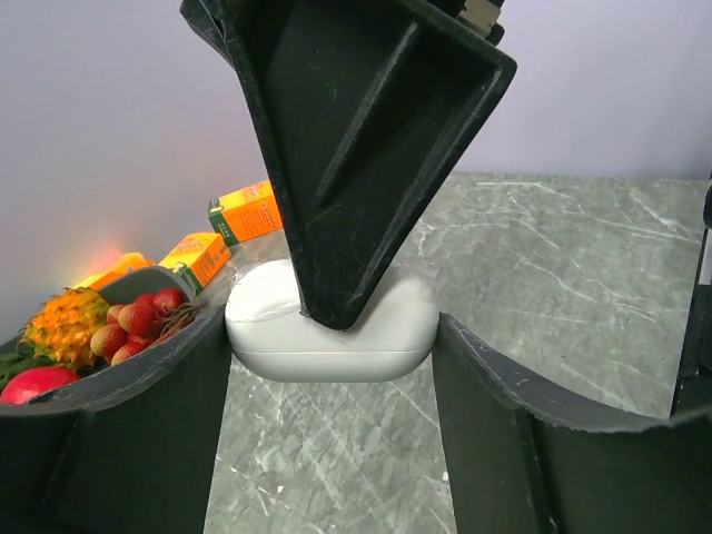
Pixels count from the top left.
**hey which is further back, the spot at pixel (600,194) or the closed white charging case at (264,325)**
the spot at pixel (600,194)

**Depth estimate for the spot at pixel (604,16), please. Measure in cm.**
around 56.3 cm

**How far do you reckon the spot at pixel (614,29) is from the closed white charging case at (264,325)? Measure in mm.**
around 660 mm

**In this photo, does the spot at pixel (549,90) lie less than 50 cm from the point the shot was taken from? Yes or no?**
no

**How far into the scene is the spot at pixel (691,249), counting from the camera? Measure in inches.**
around 18.6 in

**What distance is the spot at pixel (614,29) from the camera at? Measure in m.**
around 0.565 m

